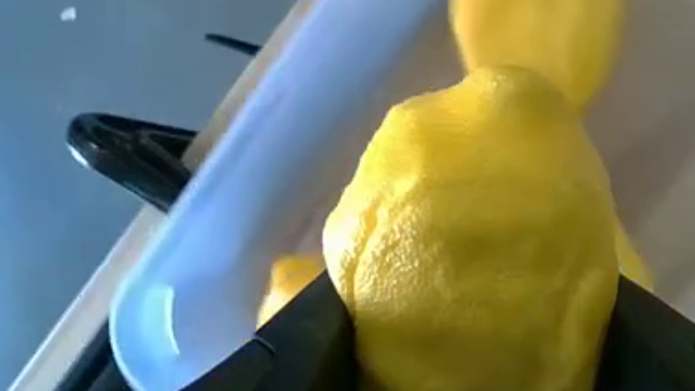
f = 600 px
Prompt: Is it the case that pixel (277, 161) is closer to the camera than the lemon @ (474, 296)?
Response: Nope.

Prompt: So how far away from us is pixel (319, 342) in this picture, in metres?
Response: Approx. 0.075 m.

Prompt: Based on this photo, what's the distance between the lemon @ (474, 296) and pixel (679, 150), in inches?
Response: Approx. 5.0 in.

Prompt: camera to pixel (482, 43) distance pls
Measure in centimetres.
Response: Approx. 15.2 cm.

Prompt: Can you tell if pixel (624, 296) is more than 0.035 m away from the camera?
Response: Yep.

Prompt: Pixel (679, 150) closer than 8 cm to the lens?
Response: Nope.

